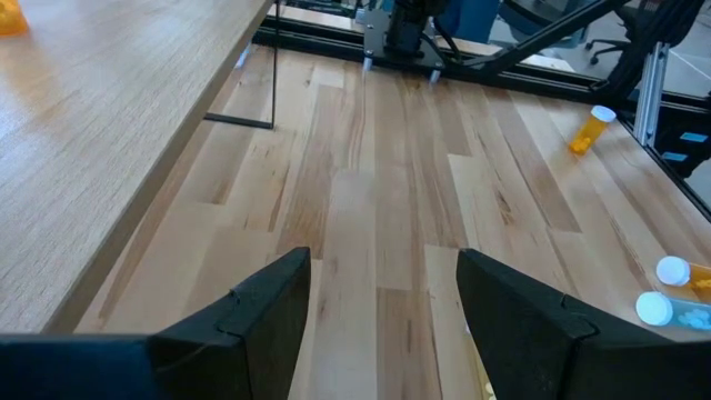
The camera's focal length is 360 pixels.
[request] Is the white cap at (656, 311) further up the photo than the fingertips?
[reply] No.
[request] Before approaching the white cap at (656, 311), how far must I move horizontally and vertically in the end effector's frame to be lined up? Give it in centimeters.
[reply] Right: 23.5 centimeters, down: 12.9 centimeters.
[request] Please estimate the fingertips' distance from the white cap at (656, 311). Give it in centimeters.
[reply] About 30.6 centimeters.
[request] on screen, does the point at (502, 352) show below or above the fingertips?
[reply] Below.
